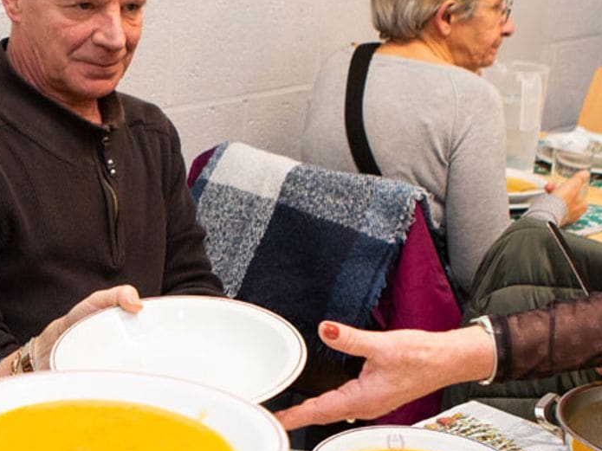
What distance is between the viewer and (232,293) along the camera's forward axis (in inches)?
101

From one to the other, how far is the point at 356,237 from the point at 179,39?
83 cm

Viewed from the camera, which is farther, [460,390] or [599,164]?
[599,164]

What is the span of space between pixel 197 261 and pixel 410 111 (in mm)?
700

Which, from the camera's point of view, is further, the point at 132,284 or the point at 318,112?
the point at 318,112

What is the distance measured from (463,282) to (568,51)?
5.32 ft

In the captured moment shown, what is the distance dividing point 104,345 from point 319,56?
204 cm

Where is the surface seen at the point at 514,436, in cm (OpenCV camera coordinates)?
(26, 26, 171)

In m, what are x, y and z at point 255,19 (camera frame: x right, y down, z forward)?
(-0.11, -0.48, 3.21)

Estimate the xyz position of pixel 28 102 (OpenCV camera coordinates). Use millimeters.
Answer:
(-435, -196, 2173)

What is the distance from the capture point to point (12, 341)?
2.01 meters

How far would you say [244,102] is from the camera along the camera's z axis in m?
3.26

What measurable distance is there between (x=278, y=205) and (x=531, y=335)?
1092mm

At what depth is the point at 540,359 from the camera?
1.47m

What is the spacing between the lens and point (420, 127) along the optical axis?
284 cm

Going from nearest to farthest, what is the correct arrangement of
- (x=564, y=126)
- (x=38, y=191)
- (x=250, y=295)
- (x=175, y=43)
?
(x=38, y=191)
(x=250, y=295)
(x=175, y=43)
(x=564, y=126)

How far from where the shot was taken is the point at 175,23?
3007 millimetres

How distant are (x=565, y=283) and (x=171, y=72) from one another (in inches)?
45.9

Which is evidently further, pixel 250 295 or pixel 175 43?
pixel 175 43

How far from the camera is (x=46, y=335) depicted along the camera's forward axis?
5.29ft

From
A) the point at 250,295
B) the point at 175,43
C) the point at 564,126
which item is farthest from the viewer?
the point at 564,126

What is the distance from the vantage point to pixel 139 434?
44.2 inches

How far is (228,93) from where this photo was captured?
321 centimetres
